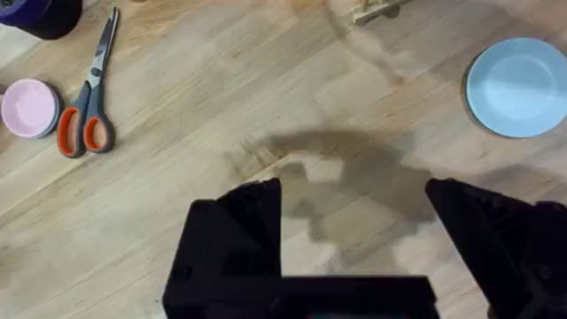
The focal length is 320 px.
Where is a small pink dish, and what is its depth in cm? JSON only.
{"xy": [28, 108], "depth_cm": 44.1}
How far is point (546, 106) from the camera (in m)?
0.36
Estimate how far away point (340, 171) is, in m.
0.40
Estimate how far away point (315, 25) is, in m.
0.41
